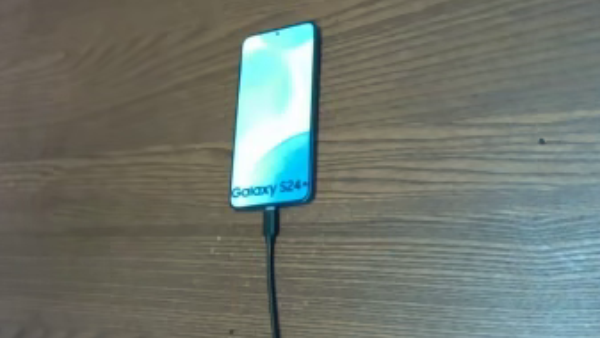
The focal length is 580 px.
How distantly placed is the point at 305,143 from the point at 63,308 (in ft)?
0.90

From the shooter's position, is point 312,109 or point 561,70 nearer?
point 561,70

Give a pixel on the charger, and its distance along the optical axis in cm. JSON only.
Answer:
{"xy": [273, 305], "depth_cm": 44.1}

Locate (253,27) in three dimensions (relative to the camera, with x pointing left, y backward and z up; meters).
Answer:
(0.039, -0.535, 0.128)

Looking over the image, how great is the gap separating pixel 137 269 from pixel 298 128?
0.614 ft

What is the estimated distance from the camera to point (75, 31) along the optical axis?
0.66m

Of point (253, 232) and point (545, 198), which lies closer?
point (545, 198)

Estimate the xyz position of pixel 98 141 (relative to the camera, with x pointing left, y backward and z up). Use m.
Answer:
(0.189, -0.591, 0.026)

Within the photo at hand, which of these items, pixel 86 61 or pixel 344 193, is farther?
pixel 86 61

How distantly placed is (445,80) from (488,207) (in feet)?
0.34

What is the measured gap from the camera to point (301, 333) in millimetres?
423

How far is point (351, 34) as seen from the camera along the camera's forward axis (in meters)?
0.48

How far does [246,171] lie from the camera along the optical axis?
0.48 meters

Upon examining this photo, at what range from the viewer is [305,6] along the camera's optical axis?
1.682ft

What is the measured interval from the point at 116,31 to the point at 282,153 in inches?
10.52

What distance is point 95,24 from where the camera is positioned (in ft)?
2.13

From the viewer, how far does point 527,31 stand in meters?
0.40

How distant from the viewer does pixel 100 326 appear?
20.52 inches
